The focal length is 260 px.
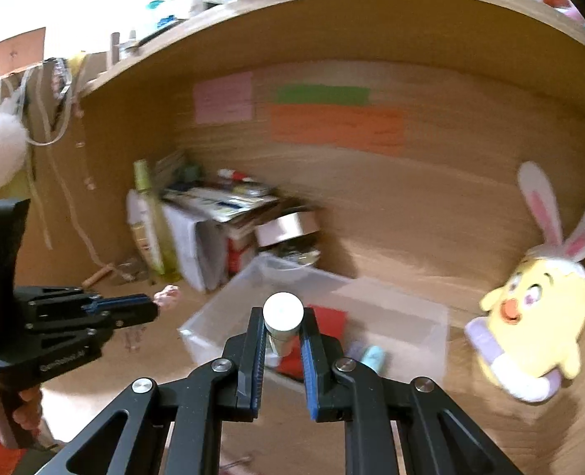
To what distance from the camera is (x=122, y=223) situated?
17.91 inches

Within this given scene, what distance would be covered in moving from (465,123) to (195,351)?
1.397 ft

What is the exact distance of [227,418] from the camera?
0.206 feet

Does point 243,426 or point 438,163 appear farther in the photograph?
point 438,163

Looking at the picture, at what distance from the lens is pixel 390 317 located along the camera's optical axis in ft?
1.00

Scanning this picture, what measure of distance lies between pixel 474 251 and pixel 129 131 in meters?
0.65

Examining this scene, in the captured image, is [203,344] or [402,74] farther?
[402,74]

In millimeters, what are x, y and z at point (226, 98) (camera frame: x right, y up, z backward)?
(-117, 256, -410)

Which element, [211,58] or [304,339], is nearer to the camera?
[304,339]

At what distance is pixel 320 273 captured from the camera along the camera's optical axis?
1.069ft

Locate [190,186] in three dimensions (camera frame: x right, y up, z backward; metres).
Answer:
(-0.186, 0.096, -0.439)

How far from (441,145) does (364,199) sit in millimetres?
143

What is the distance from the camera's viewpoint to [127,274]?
417 mm

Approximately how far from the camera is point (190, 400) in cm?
5.6

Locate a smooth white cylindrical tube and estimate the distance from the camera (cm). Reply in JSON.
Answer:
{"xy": [283, 312], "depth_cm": 10.4}

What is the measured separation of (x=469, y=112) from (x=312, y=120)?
0.748 ft

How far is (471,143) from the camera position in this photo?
0.26m

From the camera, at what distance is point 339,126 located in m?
0.34
